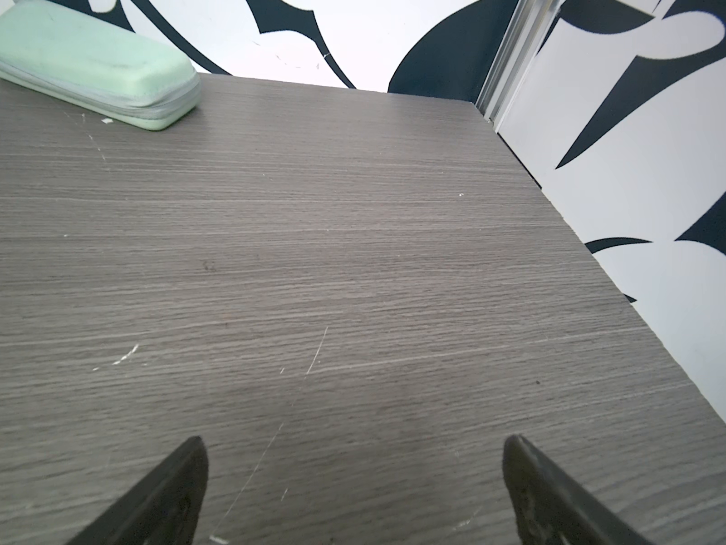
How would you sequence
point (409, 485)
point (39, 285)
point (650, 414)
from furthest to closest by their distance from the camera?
point (650, 414)
point (39, 285)
point (409, 485)

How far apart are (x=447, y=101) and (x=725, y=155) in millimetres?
272

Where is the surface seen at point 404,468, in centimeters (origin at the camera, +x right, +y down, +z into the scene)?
(1.9, 8.3, 13.9)

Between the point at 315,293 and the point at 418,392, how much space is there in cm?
7.9

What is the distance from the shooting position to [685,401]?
0.633ft

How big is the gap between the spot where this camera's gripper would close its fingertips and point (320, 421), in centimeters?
5.6

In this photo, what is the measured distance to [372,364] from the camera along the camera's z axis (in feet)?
0.546

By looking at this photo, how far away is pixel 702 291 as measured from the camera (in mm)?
247

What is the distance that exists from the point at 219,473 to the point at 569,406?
0.184 metres

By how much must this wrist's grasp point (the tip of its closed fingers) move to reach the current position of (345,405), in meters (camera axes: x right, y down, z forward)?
(-0.008, 0.011, 0.057)

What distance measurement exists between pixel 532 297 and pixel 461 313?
0.063 m

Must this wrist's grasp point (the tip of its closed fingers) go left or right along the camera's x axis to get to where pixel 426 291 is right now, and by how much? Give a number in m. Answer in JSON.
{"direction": "right", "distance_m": 0.044}

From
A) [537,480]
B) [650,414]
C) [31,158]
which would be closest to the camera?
[537,480]

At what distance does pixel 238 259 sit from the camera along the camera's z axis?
0.193m

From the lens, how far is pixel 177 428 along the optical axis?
134 mm

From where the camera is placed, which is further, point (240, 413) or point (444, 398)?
point (444, 398)

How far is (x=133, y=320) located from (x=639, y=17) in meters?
0.460

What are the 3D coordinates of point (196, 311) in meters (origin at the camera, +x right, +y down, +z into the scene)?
(-0.091, 0.020, 0.167)

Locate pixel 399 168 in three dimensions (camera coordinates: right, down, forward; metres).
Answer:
(0.034, -0.093, 0.291)

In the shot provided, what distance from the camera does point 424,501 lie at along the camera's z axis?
0.132 metres

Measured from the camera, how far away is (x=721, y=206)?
23.5cm

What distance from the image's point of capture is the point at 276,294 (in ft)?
0.596

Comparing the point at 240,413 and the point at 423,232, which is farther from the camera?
the point at 423,232

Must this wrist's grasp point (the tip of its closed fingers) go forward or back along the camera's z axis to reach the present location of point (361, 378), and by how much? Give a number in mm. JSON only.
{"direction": "forward", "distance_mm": 66}

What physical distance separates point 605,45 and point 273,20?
13.85 inches

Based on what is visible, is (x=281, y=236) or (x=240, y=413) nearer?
(x=240, y=413)

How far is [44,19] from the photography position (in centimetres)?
24.9
